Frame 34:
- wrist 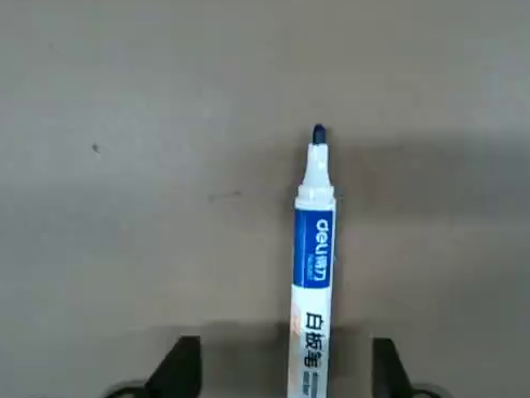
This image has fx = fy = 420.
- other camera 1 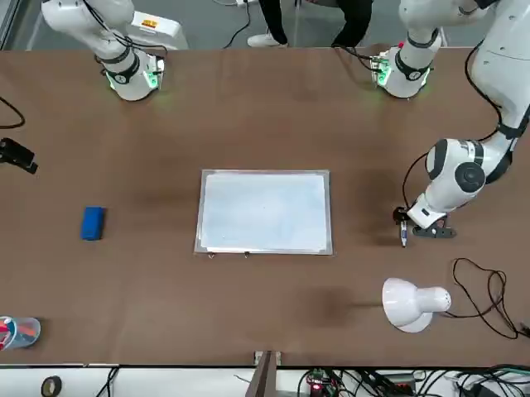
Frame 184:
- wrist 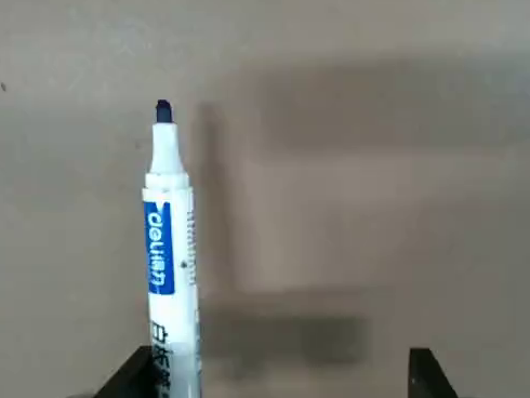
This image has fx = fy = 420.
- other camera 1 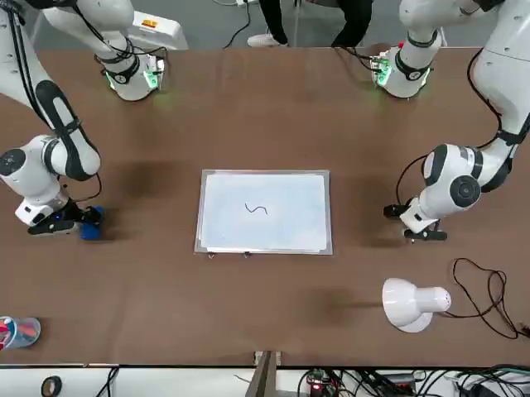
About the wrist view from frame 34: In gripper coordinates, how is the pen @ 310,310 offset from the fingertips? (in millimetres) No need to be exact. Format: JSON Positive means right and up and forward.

{"right_mm": 9, "up_mm": 19, "forward_mm": -5}

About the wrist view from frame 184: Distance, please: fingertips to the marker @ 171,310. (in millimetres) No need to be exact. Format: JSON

{"result_mm": 53}

